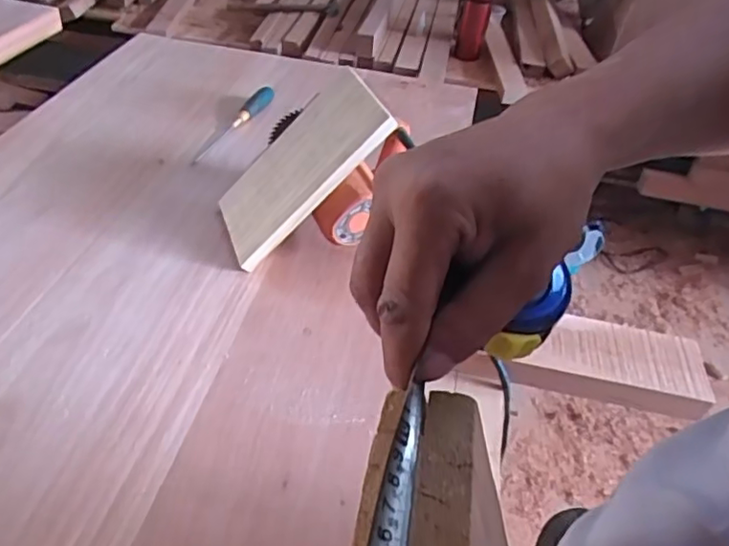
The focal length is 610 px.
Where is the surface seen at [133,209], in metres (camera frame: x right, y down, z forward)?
(-0.349, -0.095, 0.891)

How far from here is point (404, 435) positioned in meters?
0.24

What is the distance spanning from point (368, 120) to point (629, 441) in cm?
140.6

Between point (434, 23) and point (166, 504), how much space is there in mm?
2507

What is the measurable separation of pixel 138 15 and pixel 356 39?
32.98 inches

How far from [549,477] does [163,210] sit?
1.25 metres

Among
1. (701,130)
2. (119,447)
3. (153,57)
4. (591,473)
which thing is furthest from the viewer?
(591,473)

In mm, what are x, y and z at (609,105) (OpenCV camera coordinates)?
(108, -75, 280)

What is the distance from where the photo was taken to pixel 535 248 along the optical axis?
24.9 cm

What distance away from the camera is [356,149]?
0.75m

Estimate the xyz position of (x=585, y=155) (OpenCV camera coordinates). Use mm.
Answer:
(92, -50, 266)

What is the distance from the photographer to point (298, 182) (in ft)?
2.58

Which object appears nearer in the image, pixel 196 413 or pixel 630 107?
pixel 630 107

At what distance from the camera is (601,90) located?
0.961 feet

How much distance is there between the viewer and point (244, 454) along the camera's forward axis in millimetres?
614

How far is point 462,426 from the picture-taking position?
0.801ft

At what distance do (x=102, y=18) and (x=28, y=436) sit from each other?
1.99 metres

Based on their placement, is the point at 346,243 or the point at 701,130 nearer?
the point at 701,130

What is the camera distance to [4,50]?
1.22 meters

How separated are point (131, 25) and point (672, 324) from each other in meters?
2.18

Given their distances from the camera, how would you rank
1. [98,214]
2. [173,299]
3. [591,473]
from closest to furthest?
1. [173,299]
2. [98,214]
3. [591,473]

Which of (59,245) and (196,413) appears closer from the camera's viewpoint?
(196,413)

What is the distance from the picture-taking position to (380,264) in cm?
26.5
